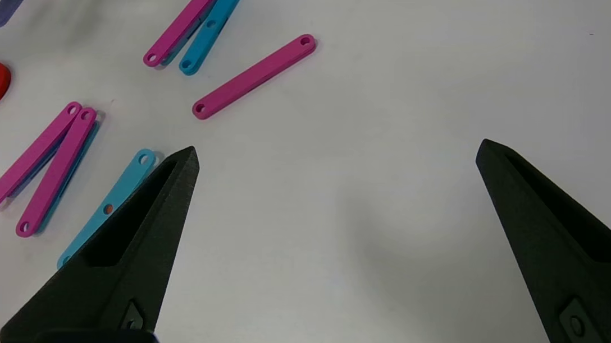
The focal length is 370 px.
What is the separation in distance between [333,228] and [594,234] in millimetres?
195

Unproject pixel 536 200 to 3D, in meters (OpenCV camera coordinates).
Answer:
(0.056, 0.007, 0.088)

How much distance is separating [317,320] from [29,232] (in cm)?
26.0

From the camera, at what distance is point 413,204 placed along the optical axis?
0.857 ft

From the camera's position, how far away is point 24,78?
411mm

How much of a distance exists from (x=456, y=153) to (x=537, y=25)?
134 millimetres

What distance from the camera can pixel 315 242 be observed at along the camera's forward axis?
26.6 centimetres

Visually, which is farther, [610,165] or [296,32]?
[296,32]

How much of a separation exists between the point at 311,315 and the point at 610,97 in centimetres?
26.4

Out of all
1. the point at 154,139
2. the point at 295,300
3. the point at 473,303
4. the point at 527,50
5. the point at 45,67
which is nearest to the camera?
the point at 473,303

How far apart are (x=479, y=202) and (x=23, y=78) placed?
485 mm

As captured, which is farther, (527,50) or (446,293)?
(527,50)

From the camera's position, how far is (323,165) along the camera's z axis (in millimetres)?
288

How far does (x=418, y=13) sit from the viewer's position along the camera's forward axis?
12.72 inches

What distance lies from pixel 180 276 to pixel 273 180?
10.3 cm

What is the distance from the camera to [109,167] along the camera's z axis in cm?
33.6

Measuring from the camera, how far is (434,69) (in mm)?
299

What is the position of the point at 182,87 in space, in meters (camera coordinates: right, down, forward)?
(-0.119, -0.081, 0.352)

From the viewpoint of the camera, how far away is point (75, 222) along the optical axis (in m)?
0.322

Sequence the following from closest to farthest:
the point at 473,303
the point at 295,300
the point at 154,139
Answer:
the point at 473,303 < the point at 295,300 < the point at 154,139

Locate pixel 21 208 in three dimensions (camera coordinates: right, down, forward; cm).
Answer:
(-26.6, 3.5, 34.2)

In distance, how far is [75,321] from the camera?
0.066 m

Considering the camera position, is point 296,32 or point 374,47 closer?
point 374,47
